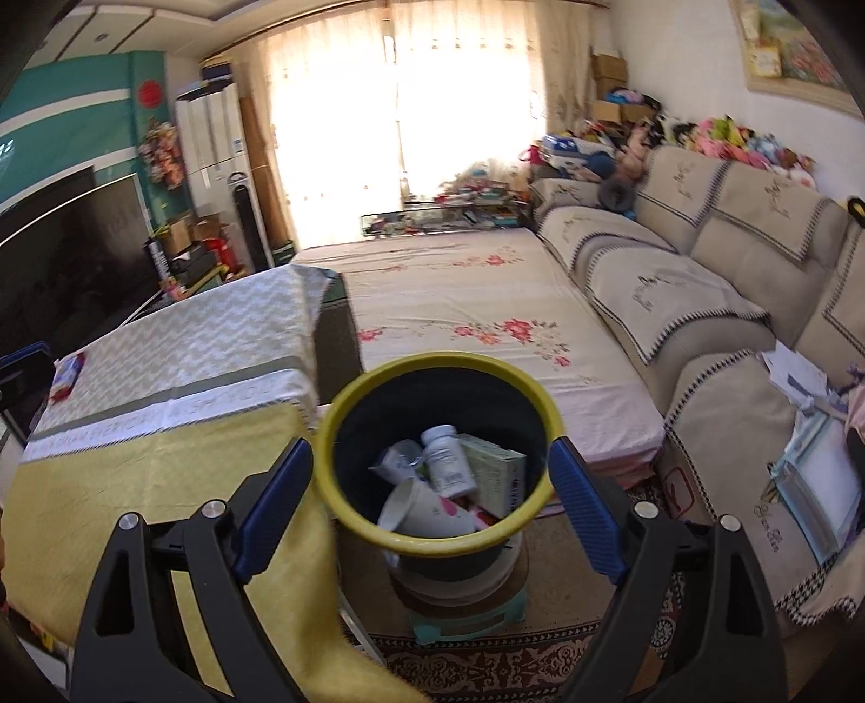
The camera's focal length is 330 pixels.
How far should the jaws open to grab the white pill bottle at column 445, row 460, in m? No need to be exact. Roughly 0.05 m.
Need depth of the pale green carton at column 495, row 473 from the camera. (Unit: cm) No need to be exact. 34 cm, roughly.
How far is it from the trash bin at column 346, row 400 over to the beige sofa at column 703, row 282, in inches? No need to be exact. It's about 47 in.
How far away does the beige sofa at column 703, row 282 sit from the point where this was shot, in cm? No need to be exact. 85 cm.
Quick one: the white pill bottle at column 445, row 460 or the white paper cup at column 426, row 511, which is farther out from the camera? Looks like the white pill bottle.
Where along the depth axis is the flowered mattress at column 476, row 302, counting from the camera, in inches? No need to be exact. The depth is 57 in.
